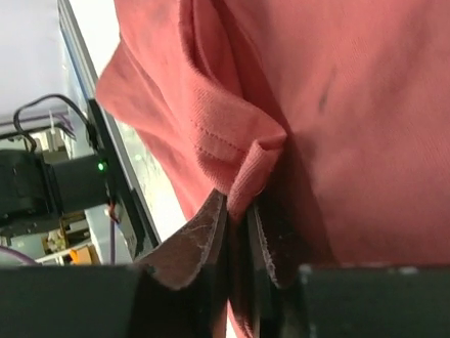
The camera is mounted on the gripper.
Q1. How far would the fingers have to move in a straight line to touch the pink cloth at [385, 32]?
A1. ~3.1 inches

